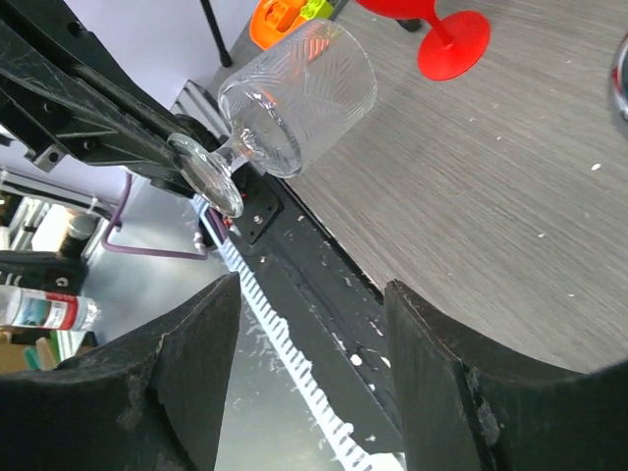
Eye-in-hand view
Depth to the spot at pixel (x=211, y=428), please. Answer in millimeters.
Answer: Close to 110 millimeters.
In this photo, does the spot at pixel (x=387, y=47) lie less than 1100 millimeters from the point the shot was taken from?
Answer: Yes.
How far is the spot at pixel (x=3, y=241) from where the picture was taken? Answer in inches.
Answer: That's 49.2 inches.
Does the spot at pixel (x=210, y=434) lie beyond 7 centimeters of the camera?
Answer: Yes.
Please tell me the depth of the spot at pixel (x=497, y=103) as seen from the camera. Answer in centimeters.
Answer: Roughly 37.4 centimeters.
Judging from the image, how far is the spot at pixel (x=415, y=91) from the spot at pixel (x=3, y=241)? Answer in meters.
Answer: roughly 1.319 meters
